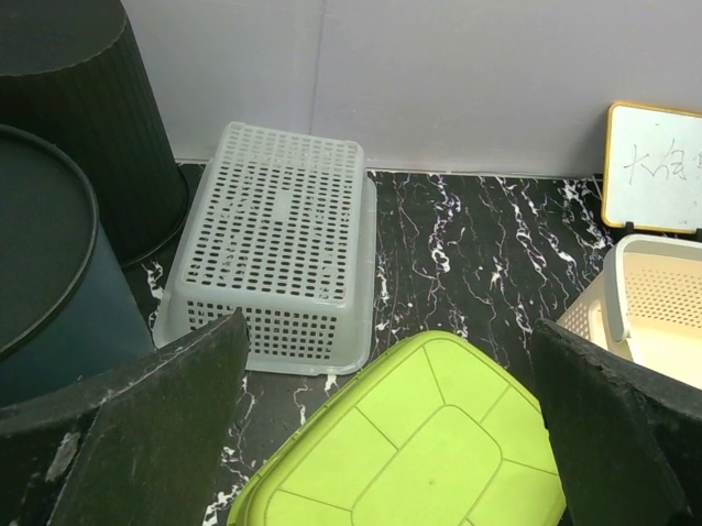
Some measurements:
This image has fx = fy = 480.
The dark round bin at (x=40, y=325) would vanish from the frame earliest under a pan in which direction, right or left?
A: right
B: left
A
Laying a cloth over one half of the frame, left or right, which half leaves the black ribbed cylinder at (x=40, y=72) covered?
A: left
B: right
A
